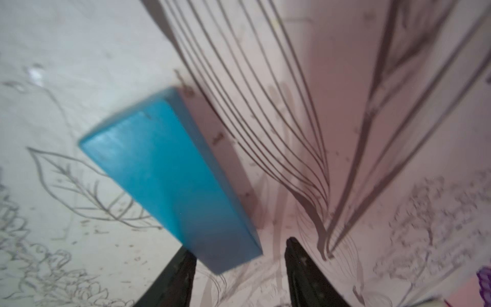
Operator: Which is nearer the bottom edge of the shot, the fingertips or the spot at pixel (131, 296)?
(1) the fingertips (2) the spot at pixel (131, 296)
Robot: (2) the spot at pixel (131, 296)
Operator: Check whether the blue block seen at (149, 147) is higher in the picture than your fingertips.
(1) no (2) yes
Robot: (2) yes
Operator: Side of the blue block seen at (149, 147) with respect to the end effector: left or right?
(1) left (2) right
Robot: (1) left
